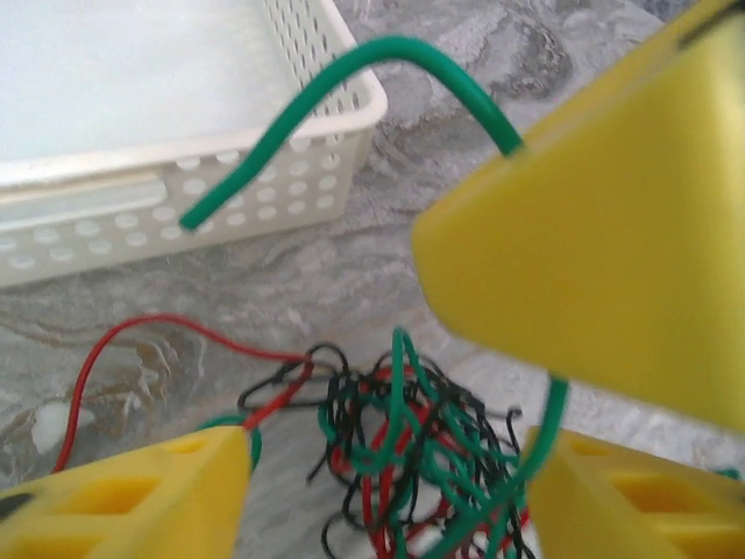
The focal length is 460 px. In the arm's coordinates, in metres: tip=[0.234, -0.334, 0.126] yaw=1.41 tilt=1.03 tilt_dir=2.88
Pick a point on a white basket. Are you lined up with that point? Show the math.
White basket: pixel (133, 101)
Going straight down, the gripper lands at: (339, 512)
Error right in the image ≈ -0.136 m
Error up in the image ≈ 0.214 m
Image right, in the arm's axes = (cos(yaw), sin(yaw)) = (cos(1.41), sin(1.41)) = (0.160, 0.987)
Image up, in the arm's axes = (-sin(yaw), cos(yaw)) = (-0.987, 0.160)
Move = error right × image right + error up × image up = -0.136 × (0.160, 0.987) + 0.214 × (-0.987, 0.160) = (-0.233, -0.100) m
Target = tip + move = (0.234, -0.334) + (-0.233, -0.100) = (0.001, -0.434) m
Length of the move = √((-0.233)² + (-0.100)²) = 0.254 m
Lined up (within 0.02 m)? 0.254 ≥ 0.02, so no
